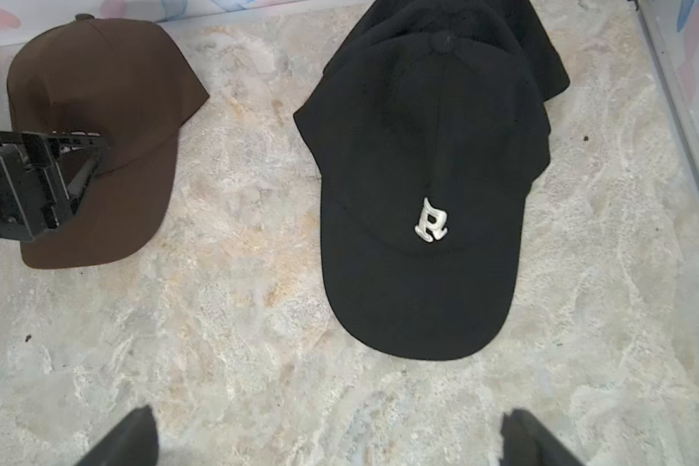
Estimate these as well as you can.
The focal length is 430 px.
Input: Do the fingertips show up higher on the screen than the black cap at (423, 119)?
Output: no
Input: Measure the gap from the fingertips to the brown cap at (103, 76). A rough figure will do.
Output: about 15 inches
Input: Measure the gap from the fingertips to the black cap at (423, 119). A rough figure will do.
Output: about 9 inches
